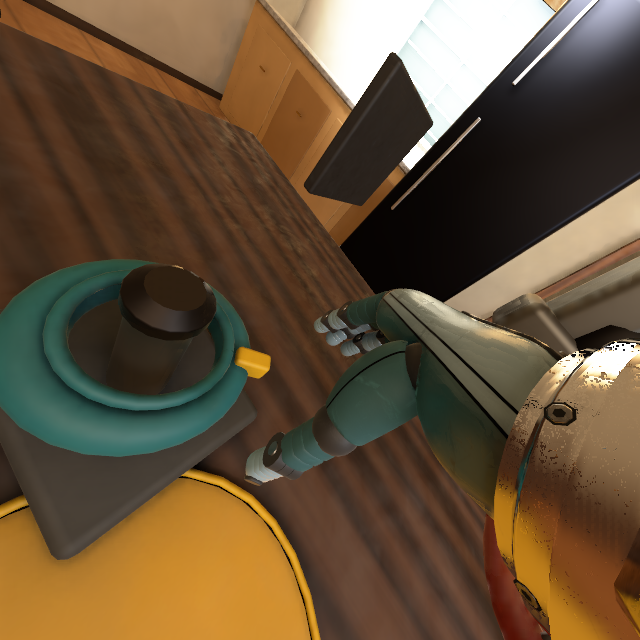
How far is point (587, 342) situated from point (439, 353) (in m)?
0.159

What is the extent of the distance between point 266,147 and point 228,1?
1111 millimetres

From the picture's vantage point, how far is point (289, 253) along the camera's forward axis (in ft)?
1.469

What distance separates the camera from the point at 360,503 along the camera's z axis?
10.49 inches

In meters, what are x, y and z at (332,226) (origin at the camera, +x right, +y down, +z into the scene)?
(0.107, -0.804, 2.129)

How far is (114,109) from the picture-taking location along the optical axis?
14.35 inches

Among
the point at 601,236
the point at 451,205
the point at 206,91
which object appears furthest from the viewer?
the point at 206,91

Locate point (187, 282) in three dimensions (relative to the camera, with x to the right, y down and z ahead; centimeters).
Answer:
(-6.9, -2.0, 12.9)

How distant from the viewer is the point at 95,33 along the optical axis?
178.8 centimetres

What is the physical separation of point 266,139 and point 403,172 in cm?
134.4

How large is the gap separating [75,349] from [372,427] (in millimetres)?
212

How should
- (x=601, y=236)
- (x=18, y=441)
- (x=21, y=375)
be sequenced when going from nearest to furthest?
1. (x=21, y=375)
2. (x=18, y=441)
3. (x=601, y=236)

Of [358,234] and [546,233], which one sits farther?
[358,234]

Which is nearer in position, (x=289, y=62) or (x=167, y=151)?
(x=167, y=151)

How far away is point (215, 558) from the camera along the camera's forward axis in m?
0.170

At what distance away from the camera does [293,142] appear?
211.7 cm

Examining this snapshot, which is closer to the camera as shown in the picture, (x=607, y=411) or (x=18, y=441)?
(x=607, y=411)

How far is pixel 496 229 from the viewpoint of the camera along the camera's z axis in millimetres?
1392

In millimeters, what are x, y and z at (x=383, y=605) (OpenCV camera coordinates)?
(58, 260, 225)

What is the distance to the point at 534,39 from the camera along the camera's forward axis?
114.2 centimetres

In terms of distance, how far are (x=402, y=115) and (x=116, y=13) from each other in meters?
2.489

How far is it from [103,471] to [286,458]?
5.39 inches

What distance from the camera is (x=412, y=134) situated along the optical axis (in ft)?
3.146
